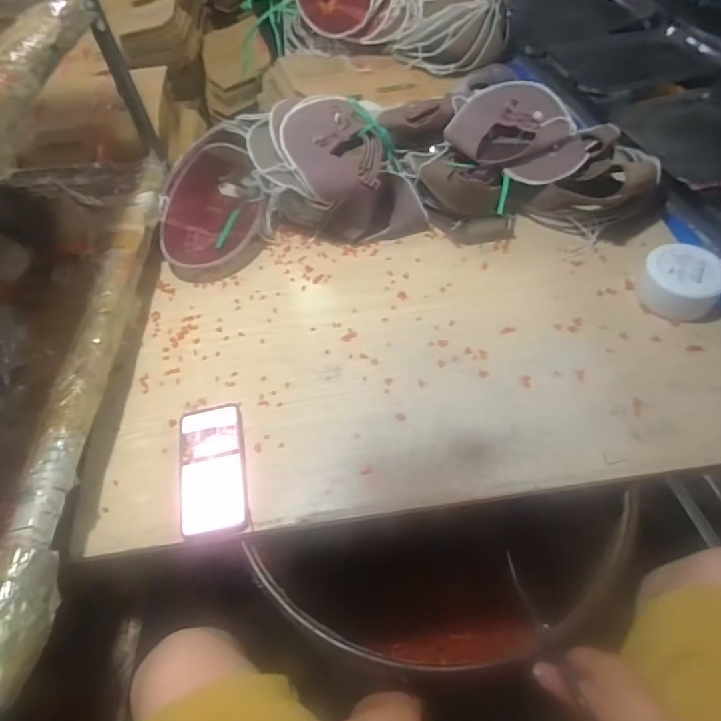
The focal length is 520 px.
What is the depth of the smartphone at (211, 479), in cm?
63.7
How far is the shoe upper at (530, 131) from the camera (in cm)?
82.4
